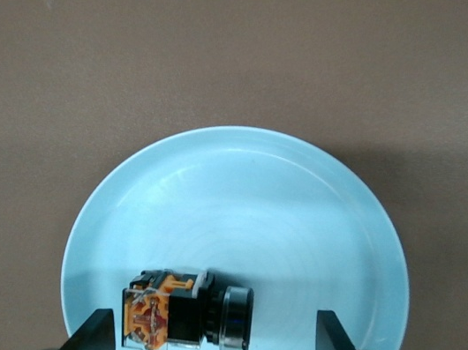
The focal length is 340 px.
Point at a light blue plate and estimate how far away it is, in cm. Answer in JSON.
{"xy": [250, 204], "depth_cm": 18.8}
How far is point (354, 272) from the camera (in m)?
0.189
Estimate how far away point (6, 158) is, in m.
0.198
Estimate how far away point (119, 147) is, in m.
0.193
